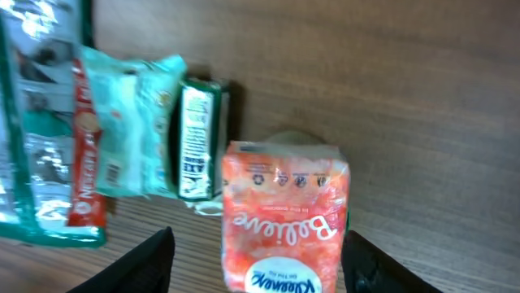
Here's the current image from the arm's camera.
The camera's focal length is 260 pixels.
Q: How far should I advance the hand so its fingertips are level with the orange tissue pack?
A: 0.8 inches
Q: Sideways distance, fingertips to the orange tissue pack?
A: Right 0.4 inches
